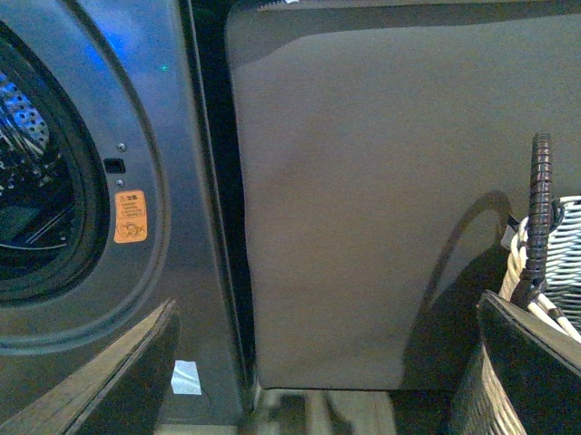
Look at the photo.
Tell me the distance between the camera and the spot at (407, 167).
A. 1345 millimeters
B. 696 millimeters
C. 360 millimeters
C
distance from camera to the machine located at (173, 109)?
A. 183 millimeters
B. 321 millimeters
B
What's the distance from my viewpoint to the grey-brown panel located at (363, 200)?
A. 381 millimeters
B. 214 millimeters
A
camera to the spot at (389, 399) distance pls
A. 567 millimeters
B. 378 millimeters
A
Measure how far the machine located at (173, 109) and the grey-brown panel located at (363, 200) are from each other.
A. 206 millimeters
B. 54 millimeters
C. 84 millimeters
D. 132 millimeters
A
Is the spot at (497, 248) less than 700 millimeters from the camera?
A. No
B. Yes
B
